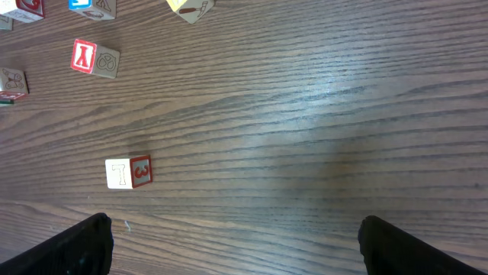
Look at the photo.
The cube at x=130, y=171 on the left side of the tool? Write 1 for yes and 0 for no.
1

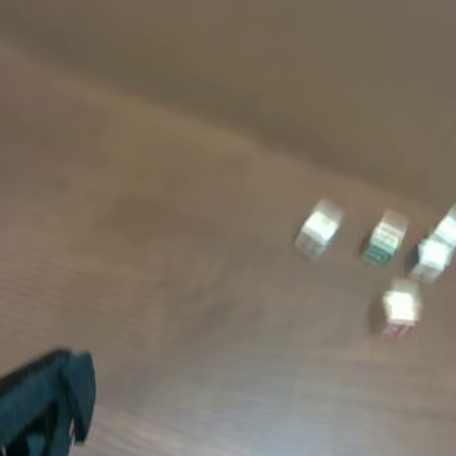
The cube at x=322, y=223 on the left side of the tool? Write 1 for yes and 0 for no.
0

